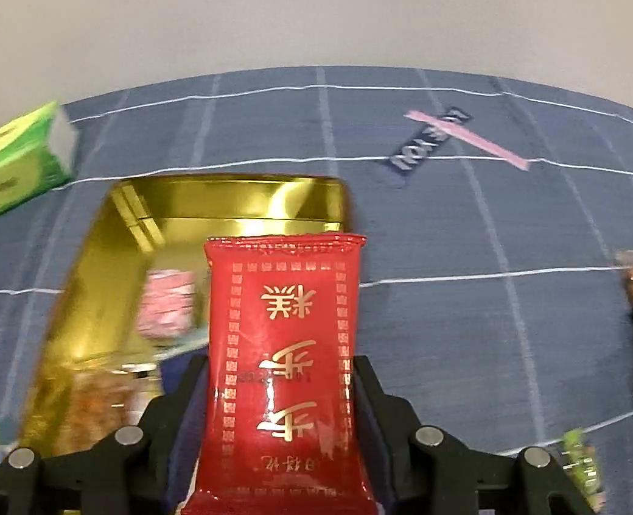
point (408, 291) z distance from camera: 25.1 cm.
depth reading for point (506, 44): 38.3 cm.
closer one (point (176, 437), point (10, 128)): Point (176, 437).
